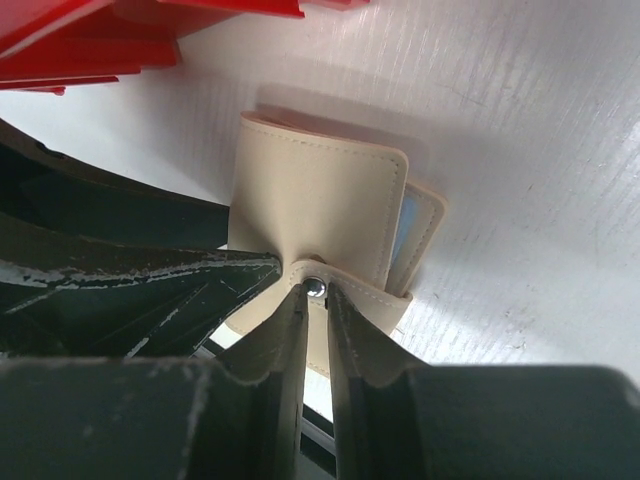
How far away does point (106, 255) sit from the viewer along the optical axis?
0.345 ft

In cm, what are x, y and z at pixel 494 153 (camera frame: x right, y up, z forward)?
(5.4, 2.7, 12.0)

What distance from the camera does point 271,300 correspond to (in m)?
0.180

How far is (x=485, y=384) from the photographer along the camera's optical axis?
0.033 m

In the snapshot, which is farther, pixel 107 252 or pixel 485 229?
pixel 485 229

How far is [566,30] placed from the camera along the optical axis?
100 millimetres

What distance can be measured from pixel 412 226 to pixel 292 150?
0.052 metres

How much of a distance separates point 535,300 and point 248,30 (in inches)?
5.51

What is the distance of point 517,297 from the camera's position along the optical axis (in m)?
0.133

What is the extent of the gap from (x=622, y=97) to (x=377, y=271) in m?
0.090

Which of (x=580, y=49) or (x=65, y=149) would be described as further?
(x=65, y=149)

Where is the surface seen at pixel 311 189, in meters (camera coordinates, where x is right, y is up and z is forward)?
(-0.002, 0.020, 0.150)

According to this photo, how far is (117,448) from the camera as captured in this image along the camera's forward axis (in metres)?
0.030

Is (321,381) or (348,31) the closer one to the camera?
(348,31)

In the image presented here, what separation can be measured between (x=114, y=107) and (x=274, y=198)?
106 millimetres

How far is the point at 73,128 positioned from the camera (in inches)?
8.70

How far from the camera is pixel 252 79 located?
0.504 ft

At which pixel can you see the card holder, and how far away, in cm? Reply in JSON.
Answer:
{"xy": [320, 200], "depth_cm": 15.0}
